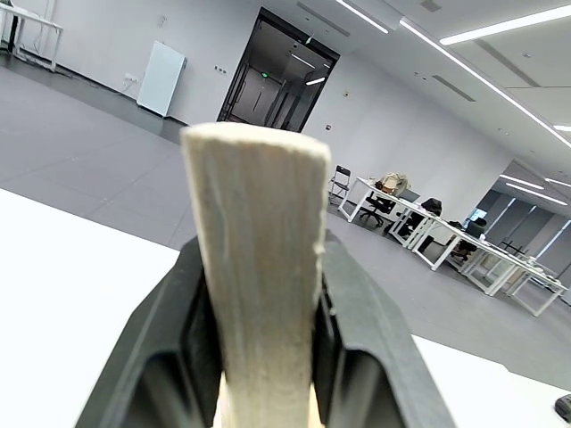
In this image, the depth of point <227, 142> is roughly 52 mm.
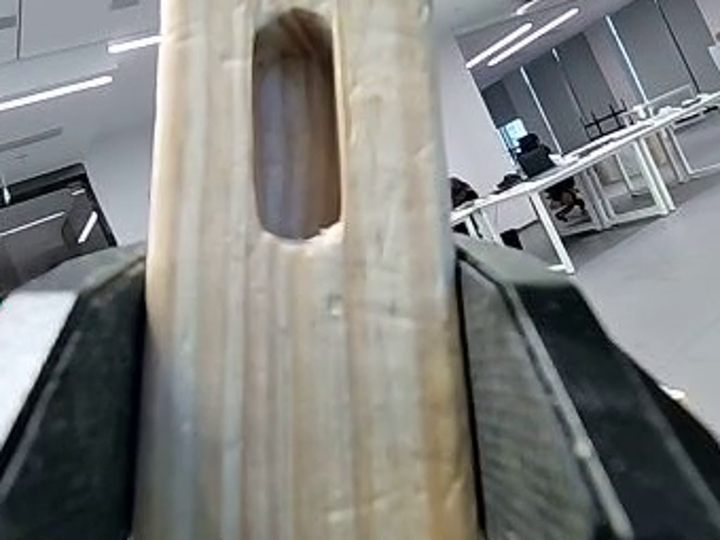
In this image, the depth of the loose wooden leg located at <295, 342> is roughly 78 mm.
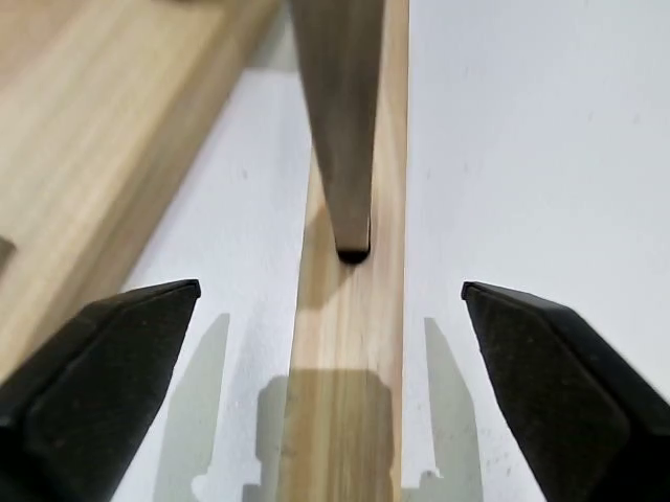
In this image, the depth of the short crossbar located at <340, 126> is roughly 51 mm.
